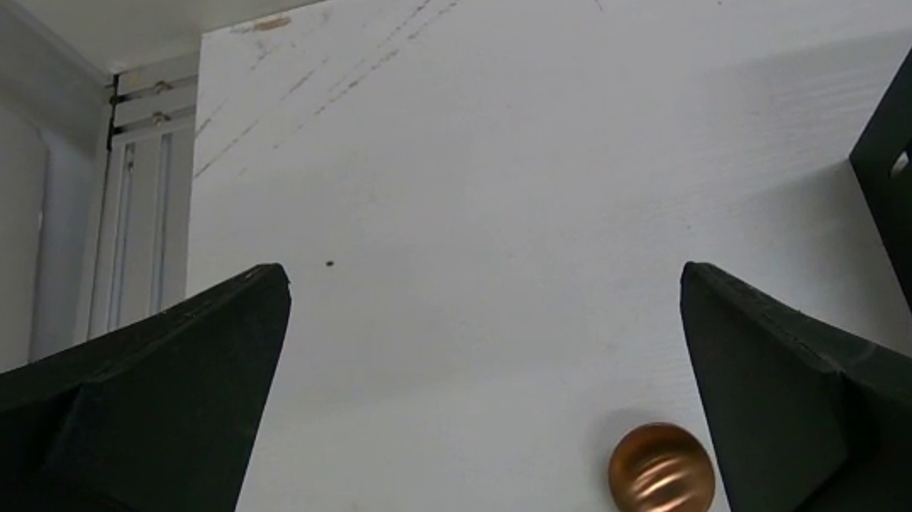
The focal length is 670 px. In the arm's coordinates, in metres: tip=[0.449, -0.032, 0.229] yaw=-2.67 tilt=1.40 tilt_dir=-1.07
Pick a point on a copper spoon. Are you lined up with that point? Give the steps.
Copper spoon: at (660, 467)
Going straight down, the gripper lands at: (568, 439)
Offset right in the picture ≈ 0.043 m
Offset up in the picture ≈ -0.017 m
Picture right, in the arm's axes = (cos(yaw), sin(yaw)) = (cos(-2.67), sin(-2.67)) = (-0.891, -0.454)
Picture up, in the arm's axes = (-sin(yaw), cos(yaw)) = (0.454, -0.891)
Move = offset right × picture right + offset up × picture up = 0.043 × (-0.891, -0.454) + (-0.017) × (0.454, -0.891) = (-0.046, -0.004) m
Goal = tip + move = (0.449, -0.032) + (-0.046, -0.004) = (0.403, -0.036) m
Length of the move = √((-0.046)² + (-0.004)²) = 0.046 m
Lined up (within 0.02 m)? 0.046 ≥ 0.02, so no
